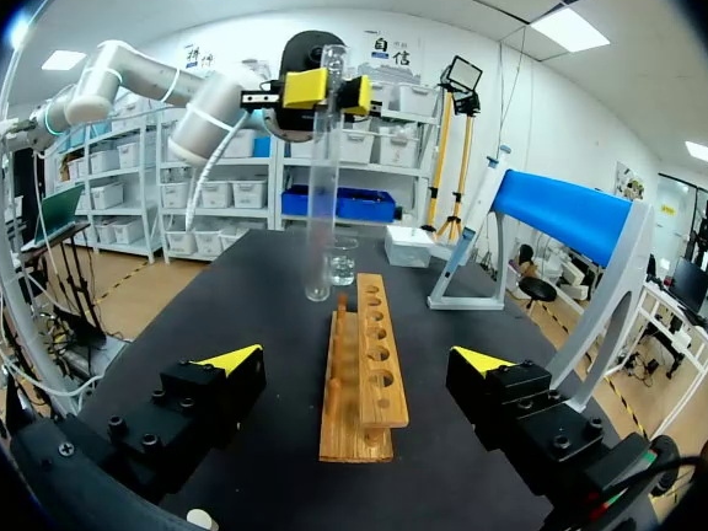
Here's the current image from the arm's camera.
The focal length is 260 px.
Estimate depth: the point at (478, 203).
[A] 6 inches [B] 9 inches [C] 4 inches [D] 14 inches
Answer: [D]
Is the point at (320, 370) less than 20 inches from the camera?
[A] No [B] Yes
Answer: [B]
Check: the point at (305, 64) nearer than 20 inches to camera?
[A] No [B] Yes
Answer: [B]
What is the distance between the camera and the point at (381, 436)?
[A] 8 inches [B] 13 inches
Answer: [A]
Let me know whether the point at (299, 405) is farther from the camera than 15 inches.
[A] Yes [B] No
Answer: [B]
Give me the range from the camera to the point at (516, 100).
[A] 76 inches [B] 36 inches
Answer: [A]
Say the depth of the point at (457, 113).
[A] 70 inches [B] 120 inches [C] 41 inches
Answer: [A]
